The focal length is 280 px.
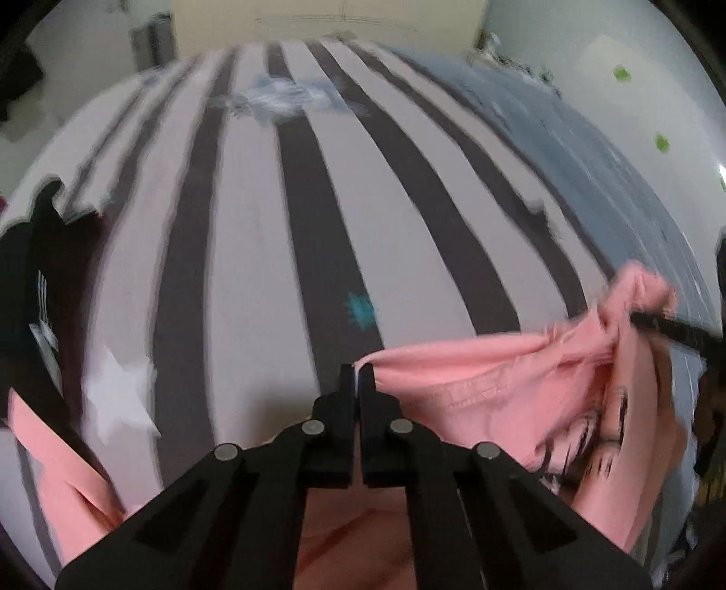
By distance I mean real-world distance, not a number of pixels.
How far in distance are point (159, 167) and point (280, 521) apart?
42.8 cm

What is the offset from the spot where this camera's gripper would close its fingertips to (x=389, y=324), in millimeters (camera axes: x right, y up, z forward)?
(27, 13, 92)

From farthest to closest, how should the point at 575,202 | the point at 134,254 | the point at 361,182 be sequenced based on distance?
the point at 575,202
the point at 361,182
the point at 134,254

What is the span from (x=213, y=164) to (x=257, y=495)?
366 millimetres

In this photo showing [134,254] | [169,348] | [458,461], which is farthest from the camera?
[134,254]

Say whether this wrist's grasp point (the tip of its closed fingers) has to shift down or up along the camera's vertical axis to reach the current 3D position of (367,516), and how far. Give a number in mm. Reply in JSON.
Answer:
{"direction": "down", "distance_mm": 112}

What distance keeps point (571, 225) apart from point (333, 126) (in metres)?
0.401

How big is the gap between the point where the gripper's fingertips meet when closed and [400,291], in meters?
0.122

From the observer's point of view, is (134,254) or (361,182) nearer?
(134,254)

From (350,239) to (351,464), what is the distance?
8.54 inches

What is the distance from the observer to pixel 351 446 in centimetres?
7.2

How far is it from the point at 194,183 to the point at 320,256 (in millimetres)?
196

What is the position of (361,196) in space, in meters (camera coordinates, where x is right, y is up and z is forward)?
(0.006, 0.110, 0.288)

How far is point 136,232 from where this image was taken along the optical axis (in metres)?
0.237

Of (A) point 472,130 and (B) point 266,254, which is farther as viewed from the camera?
(A) point 472,130

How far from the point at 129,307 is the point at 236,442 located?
0.161m

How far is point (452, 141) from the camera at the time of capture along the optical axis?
380 millimetres

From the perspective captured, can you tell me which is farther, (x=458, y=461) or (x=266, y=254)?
(x=266, y=254)

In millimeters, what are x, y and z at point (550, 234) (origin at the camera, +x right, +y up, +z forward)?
(267, 87, 309)

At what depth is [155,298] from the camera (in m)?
0.206

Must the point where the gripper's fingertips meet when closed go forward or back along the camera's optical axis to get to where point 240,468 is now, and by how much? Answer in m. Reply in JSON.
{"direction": "back", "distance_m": 0.074}

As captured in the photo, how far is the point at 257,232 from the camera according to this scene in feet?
0.824

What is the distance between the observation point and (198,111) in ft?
1.204

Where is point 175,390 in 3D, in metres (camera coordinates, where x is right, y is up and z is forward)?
(-0.140, -0.073, 0.175)

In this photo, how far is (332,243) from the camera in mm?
254

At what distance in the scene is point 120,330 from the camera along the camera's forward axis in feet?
0.612

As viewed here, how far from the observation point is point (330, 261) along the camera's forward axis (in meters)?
0.244
